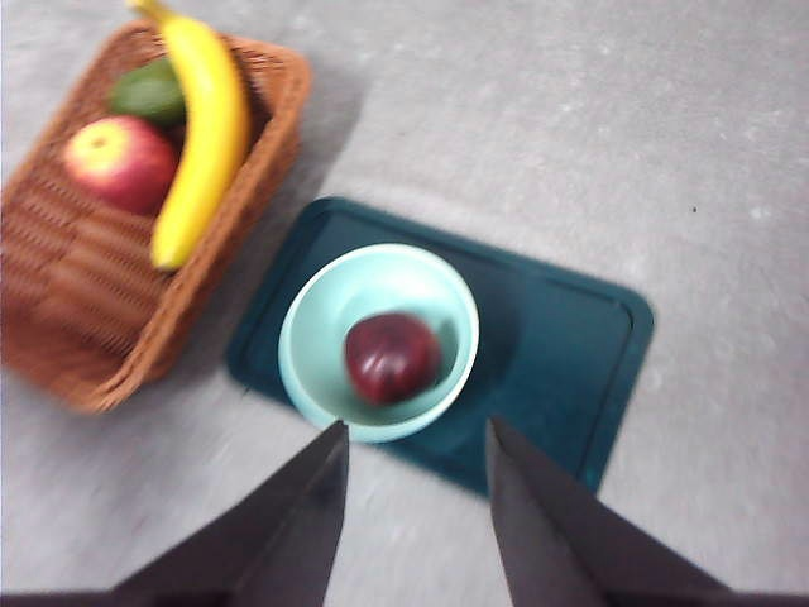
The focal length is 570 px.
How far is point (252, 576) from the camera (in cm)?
7.0
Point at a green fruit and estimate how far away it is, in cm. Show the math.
Pixel: (149, 92)
Endpoints: (110, 111), (179, 88)
Apparent span = sqrt((179 - 110)^2 + (111 - 88)^2) = 73 px
True span ≈ 5.9 cm
Depth = focal length * true span / apparent span = 570 * 5.9 / 73 = 46.1 cm
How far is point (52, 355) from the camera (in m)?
0.395
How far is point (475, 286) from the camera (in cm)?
40.3
